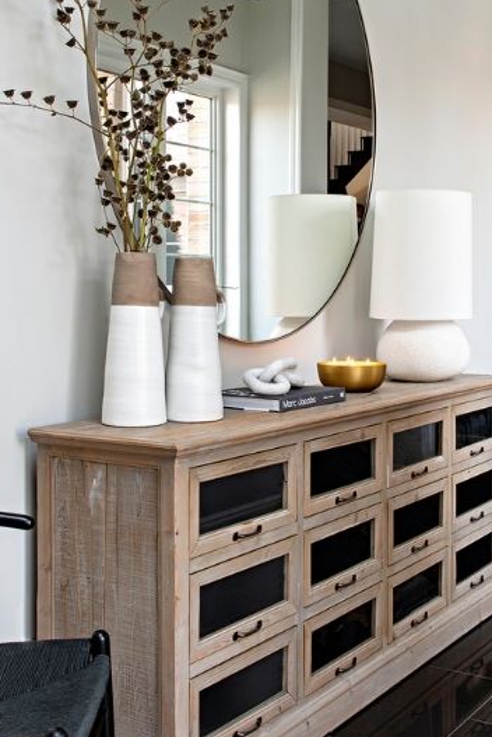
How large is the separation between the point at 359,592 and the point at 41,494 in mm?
926

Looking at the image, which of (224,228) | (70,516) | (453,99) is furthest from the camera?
(453,99)

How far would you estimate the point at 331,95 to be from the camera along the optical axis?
3.34 meters

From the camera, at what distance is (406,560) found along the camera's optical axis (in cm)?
300

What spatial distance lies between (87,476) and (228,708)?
1.96 feet

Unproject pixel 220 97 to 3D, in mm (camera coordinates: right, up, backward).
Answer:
(-70, 743, -2845)

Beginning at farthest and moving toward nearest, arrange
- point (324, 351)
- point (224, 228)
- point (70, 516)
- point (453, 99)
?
1. point (453, 99)
2. point (324, 351)
3. point (224, 228)
4. point (70, 516)

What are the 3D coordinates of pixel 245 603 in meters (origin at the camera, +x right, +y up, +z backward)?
(0.00, -0.52, -2.34)

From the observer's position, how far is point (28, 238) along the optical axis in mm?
2357

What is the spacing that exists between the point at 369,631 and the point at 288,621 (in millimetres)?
457

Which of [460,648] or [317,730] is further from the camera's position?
[460,648]

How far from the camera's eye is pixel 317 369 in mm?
3229

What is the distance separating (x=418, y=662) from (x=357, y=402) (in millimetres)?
833

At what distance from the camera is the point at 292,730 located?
2498 mm

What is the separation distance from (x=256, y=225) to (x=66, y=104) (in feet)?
2.51

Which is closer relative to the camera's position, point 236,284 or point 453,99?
point 236,284

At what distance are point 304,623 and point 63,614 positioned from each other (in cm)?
58

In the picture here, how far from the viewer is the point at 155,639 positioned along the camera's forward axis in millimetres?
2169

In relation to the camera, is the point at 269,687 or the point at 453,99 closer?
the point at 269,687

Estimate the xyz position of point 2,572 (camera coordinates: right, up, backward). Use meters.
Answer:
(-0.53, -0.44, -2.33)

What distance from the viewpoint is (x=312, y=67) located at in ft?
10.7

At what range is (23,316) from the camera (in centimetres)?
236

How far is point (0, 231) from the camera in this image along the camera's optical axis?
7.52 feet
